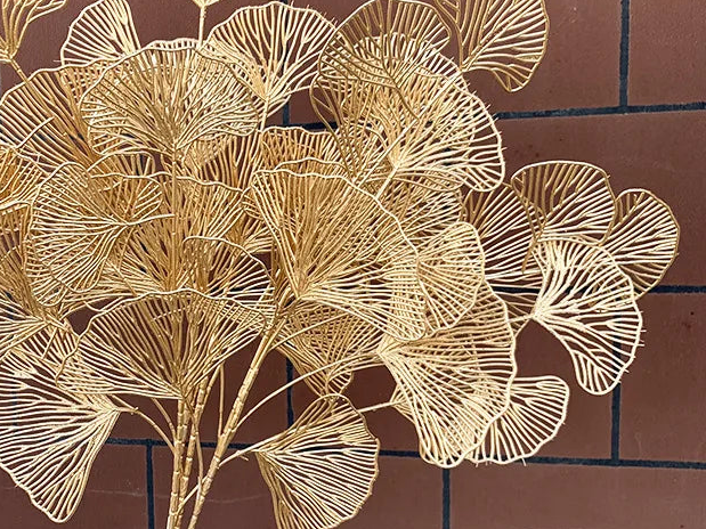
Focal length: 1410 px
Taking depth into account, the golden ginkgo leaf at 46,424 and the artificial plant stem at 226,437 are 0.15 m apart.
